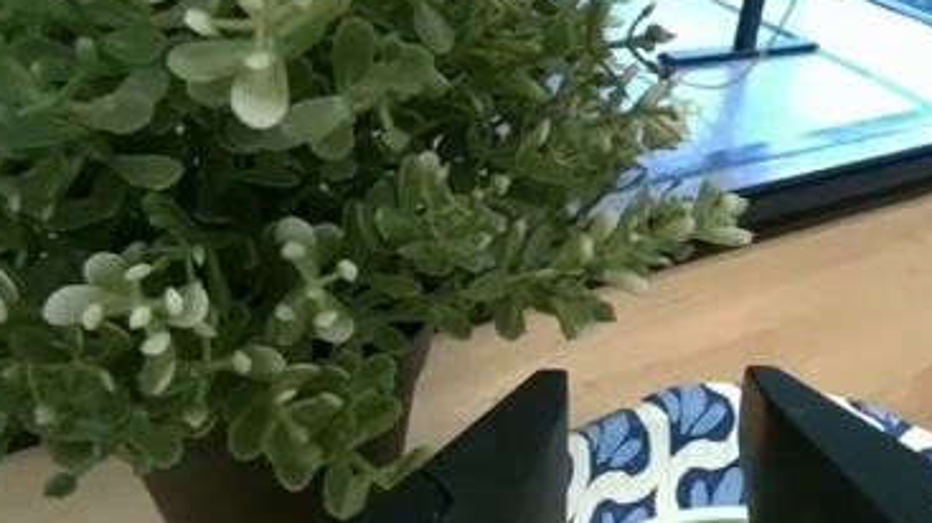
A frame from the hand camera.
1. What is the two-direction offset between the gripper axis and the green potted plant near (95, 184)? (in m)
The gripper should go 0.078 m left and 0.028 m up.
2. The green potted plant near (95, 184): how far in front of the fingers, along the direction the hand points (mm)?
Roughly 14 mm ahead of the tips.
